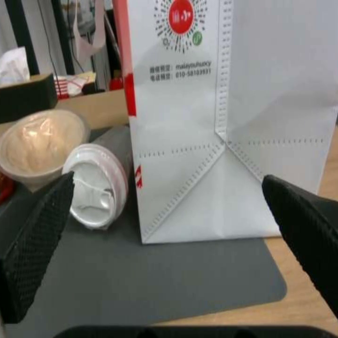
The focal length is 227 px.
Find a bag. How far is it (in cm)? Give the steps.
Location: (232, 117)
Opposite edges: (129, 121), (335, 121)
Size in the image = 335 - 129 = 206 px
Real size ≈ 19.5 cm
Distance from the camera = focal length * real size / size in the image = 227 * 19.5 / 206 = 21.5 cm
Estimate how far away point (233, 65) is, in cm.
20.6
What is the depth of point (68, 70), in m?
1.38
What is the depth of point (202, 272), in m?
0.25
